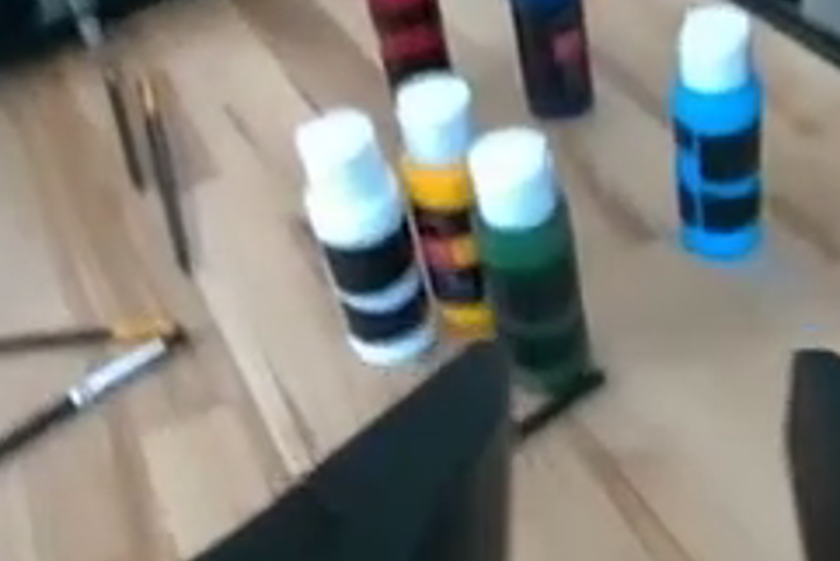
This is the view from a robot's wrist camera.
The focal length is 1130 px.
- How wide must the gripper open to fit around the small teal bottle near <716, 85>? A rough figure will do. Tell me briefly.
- 33mm or so.
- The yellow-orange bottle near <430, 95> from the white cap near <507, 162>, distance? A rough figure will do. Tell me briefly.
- Roughly 51mm.
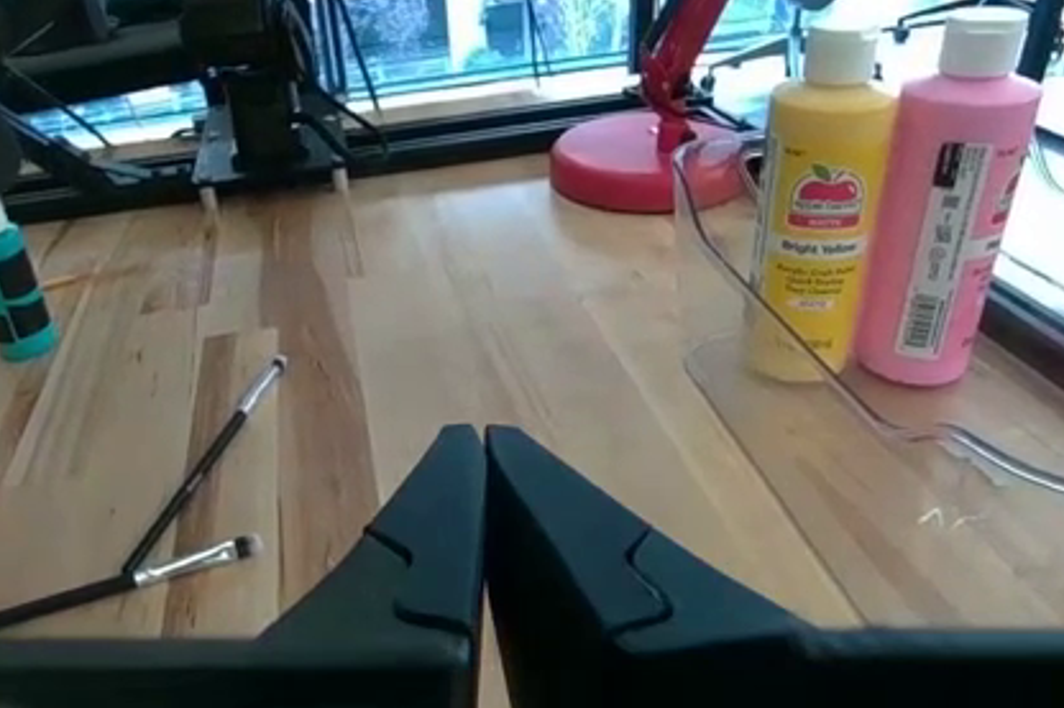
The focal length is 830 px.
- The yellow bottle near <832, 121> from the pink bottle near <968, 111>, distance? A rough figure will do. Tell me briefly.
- Roughly 50mm.
